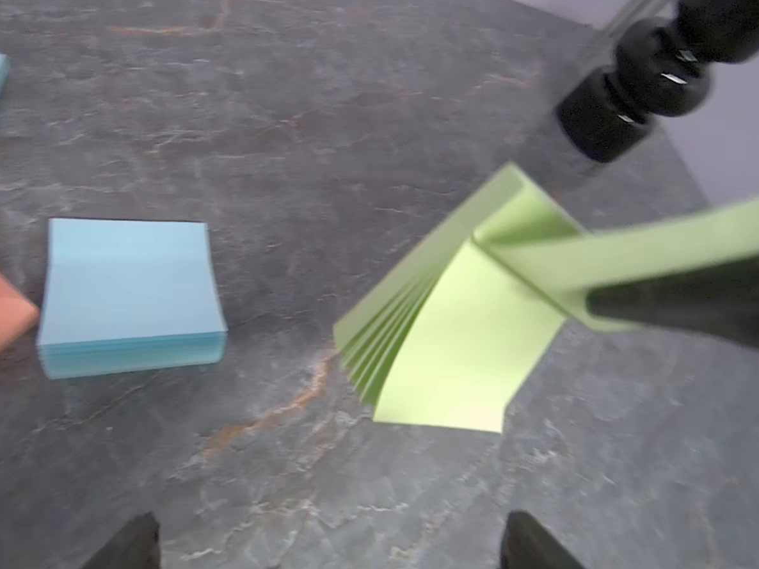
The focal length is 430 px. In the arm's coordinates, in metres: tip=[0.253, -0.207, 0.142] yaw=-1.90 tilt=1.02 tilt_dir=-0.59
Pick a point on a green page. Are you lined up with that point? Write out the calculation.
Green page: pixel (633, 255)
Spot straight below the gripper: (213, 541)
Offset right in the image ≈ 0.059 m
Offset up in the image ≈ 0.055 m
Image right, in the arm's axes = (cos(yaw), sin(yaw)) = (cos(-1.90), sin(-1.90)) = (-0.323, -0.946)
Image up, in the arm's axes = (-sin(yaw), cos(yaw)) = (0.946, -0.323)
Move = offset right × image right + offset up × image up = 0.059 × (-0.323, -0.946) + 0.055 × (0.946, -0.323) = (0.033, -0.074) m
Target = tip + move = (0.253, -0.207) + (0.033, -0.074) = (0.286, -0.281) m
Distance to move = √(0.033² + (-0.074)²) = 0.081 m
Lined up (within 0.02 m)? 0.081 ≥ 0.02, so no
